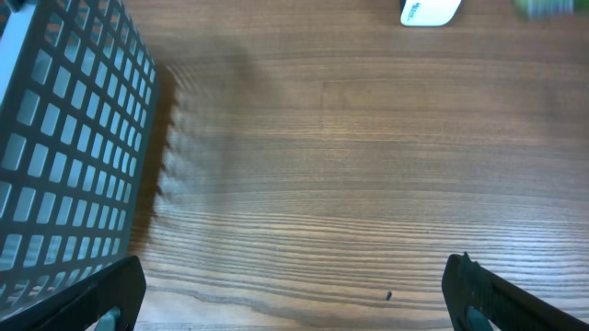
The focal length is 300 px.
**whats the distance gripper tips -> the grey basket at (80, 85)
Answer in meters. Answer in JSON.**
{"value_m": 0.299}

